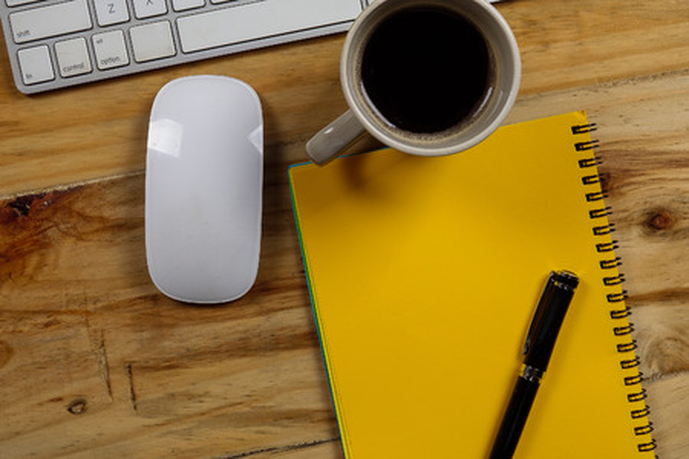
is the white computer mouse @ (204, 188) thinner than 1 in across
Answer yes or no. no
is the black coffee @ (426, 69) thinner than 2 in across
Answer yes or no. no
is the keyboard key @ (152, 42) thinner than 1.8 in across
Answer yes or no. yes
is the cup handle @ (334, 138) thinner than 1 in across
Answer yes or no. yes
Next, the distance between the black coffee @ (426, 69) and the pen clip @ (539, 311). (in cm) Just about 14.0 cm.
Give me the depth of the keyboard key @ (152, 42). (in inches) Maybe 16.6 in.
